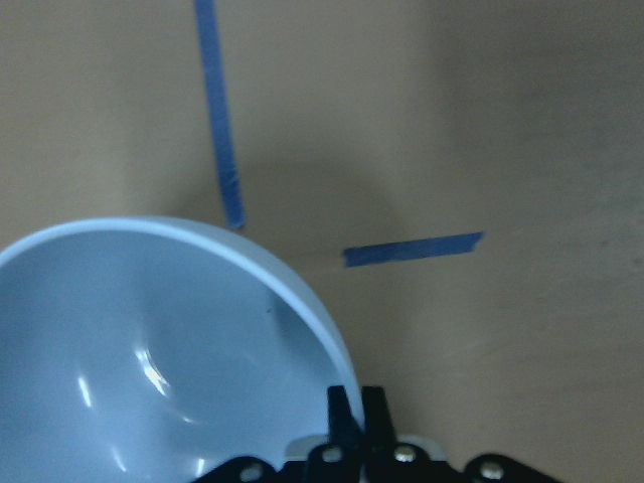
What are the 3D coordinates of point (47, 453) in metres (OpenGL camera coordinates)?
(-0.102, -0.078, -0.169)

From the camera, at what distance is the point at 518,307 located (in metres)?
0.250

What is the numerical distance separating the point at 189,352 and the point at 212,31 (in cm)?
15.6

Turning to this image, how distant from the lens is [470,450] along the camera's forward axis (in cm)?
25.6

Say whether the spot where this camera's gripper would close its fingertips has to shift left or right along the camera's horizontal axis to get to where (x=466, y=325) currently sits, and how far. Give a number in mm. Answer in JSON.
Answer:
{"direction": "right", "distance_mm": 64}

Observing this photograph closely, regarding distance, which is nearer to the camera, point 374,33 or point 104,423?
point 104,423

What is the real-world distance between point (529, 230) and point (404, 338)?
3.45 inches

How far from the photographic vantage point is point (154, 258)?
0.173 meters

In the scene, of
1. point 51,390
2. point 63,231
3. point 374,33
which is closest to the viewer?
point 63,231

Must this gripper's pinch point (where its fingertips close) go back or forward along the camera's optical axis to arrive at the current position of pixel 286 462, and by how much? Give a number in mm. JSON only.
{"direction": "back", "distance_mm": 41}

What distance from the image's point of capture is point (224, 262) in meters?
0.176

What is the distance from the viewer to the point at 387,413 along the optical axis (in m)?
0.137

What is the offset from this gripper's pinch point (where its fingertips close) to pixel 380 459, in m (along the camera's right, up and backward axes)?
(0.001, 0.006, 0.048)

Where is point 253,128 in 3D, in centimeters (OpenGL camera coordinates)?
(-3.8, 5.8, -23.9)

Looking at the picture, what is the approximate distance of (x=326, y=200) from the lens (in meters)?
0.244

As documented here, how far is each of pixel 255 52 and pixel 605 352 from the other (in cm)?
24.5

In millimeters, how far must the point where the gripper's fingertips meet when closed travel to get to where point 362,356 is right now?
94

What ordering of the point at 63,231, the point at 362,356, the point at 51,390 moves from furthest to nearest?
the point at 362,356 → the point at 51,390 → the point at 63,231

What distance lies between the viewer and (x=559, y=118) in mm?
238

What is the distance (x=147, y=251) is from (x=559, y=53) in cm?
21.8

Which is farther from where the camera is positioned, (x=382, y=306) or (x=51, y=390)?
(x=382, y=306)

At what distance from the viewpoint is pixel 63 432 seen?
0.571 feet

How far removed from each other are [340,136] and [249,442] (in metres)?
0.150

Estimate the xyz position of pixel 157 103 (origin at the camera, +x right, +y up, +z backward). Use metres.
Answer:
(-0.086, 0.070, -0.237)

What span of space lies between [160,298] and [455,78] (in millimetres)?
176

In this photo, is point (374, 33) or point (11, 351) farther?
point (374, 33)

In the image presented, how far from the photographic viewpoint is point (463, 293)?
0.249 m
